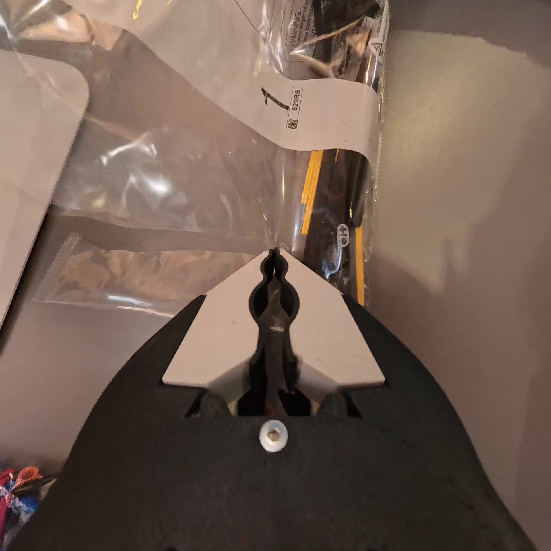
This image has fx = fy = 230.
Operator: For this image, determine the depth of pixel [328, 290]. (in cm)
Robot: 9.8 cm.
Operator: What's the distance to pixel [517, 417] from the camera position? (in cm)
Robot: 14.3 cm.
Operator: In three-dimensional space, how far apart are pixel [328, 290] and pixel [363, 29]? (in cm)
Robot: 18.1 cm.
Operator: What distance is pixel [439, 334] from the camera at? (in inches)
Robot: 5.9 in.
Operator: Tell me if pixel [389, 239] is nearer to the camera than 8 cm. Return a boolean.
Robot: False
